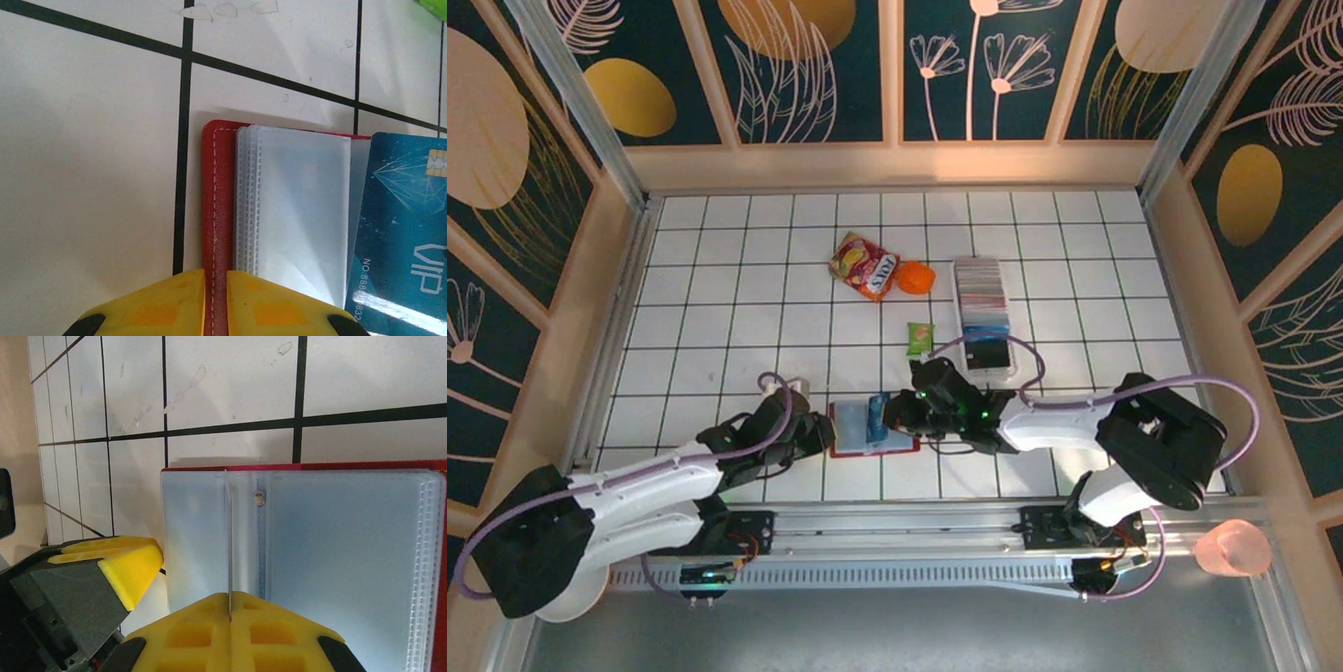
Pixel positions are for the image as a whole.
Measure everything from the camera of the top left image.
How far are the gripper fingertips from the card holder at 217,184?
3.3 centimeters.

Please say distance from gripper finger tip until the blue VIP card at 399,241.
8.4 centimeters.

